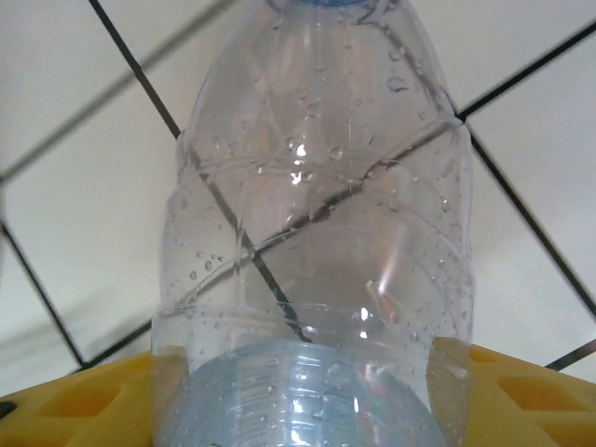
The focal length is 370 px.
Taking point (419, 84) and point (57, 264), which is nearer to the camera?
point (419, 84)

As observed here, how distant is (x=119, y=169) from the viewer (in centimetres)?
16.9

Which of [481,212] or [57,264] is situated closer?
[481,212]

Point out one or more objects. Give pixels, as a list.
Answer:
- water-beaded bottle (317, 215)

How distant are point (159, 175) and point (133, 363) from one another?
0.105 meters

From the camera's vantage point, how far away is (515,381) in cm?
6.9

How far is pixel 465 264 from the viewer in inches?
5.66

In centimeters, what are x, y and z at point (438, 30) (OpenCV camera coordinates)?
(5.6, -7.9, 14.6)

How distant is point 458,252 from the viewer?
144mm

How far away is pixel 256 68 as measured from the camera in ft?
0.540

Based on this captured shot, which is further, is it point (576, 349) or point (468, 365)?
point (576, 349)

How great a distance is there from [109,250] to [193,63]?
93 mm

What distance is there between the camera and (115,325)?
170 millimetres

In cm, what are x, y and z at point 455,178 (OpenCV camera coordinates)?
(6.3, -1.9, 14.5)

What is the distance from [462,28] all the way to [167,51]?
126 millimetres

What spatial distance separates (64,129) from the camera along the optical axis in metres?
0.174

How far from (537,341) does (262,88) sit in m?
0.153

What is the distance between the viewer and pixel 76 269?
0.567 feet
